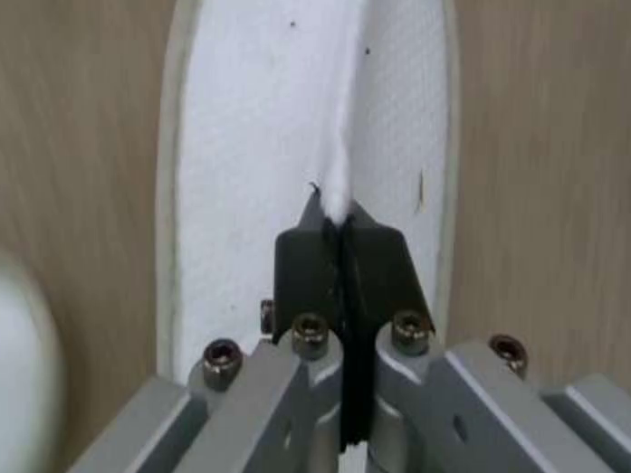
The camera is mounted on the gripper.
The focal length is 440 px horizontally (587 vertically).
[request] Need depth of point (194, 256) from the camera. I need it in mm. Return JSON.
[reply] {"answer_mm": 167}
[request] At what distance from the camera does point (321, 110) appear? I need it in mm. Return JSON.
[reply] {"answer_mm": 157}
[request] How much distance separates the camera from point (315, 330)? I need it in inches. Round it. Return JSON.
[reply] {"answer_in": 4}
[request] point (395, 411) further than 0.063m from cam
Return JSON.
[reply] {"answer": true}
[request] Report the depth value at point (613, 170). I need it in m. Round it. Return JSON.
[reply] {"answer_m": 0.26}
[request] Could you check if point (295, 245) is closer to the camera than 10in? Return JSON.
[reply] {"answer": true}
